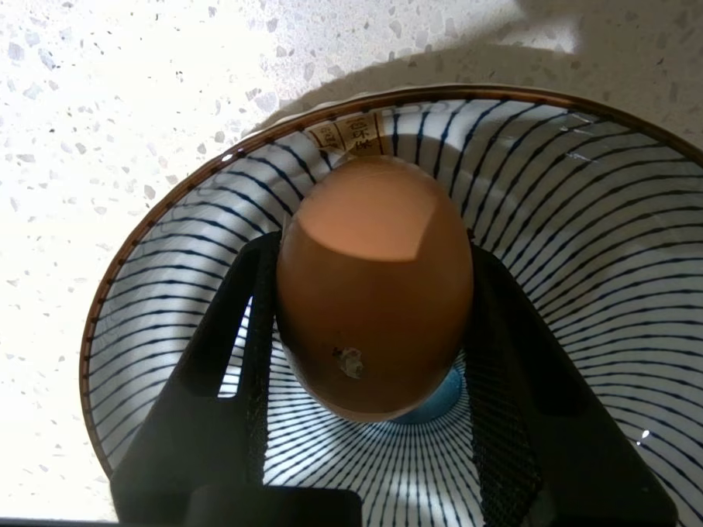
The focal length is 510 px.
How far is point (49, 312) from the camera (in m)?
0.157
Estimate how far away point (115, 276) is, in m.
0.139
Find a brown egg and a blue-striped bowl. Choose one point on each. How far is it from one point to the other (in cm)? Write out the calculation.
Brown egg: pixel (375, 287), depth ≈ 9.3 cm
Blue-striped bowl: pixel (636, 272), depth ≈ 13.2 cm
Offset in the image plane ≈ 7.4 cm
Depth offset = 13.2 − 9.3 = 3.9 cm
Distance = √(offset in the image plane² + depth offset²) = √(7.4² + 3.9²) = 8.4 cm
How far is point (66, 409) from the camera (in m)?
0.179
